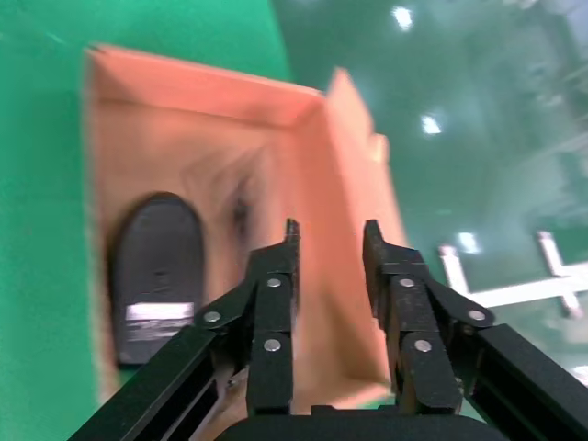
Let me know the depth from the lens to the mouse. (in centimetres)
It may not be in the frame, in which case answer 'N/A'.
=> 24.6
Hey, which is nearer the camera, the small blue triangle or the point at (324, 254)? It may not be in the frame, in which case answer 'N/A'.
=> N/A
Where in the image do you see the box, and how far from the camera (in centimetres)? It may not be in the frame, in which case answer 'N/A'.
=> (218, 101), 30.8 cm
